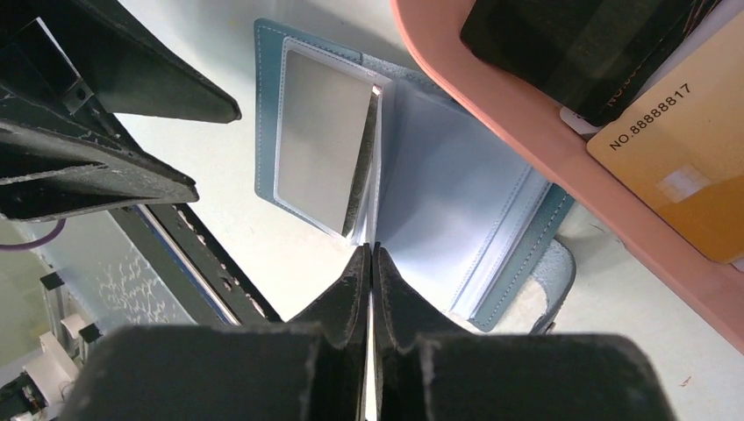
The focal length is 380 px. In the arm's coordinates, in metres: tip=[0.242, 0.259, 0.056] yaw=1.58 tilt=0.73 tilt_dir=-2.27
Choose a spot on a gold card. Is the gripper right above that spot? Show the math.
Gold card: pixel (684, 158)
Spot straight below the gripper: (423, 213)
Gap right in the image ≈ 0.088 m
Gap up in the image ≈ 0.046 m
Image right, in the arm's axes = (cos(yaw), sin(yaw)) = (cos(1.58), sin(1.58)) = (-0.009, 1.000)
Image up, in the arm's axes = (-sin(yaw), cos(yaw)) = (-1.000, -0.009)
Move = gap right * image right + gap up * image up = 0.088 * (-0.009, 1.000) + 0.046 * (-1.000, -0.009) = (-0.047, 0.088) m
Target = tip + move = (0.242, 0.259) + (-0.047, 0.088) = (0.195, 0.347) m
Length of the move = sqrt((-0.047)^2 + 0.088^2) = 0.100 m
Lined up (within 0.02 m)? 0.100 >= 0.02, so no
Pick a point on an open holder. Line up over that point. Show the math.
Open holder: pixel (518, 254)
Spot straight below the gripper: (423, 213)
Gap right in the image ≈ 0.045 m
Gap up in the image ≈ -0.008 m
Image right, in the arm's axes = (cos(yaw), sin(yaw)) = (cos(1.58), sin(1.58)) = (-0.009, 1.000)
Image up, in the arm's axes = (-sin(yaw), cos(yaw)) = (-1.000, -0.009)
Move = gap right * image right + gap up * image up = 0.045 * (-0.009, 1.000) + (-0.008) * (-1.000, -0.009) = (0.008, 0.045) m
Target = tip + move = (0.242, 0.259) + (0.008, 0.045) = (0.250, 0.304) m
Length of the move = sqrt(0.008^2 + 0.045^2) = 0.046 m
Lined up before moving (within 0.02 m)? 0.046 >= 0.02, so no
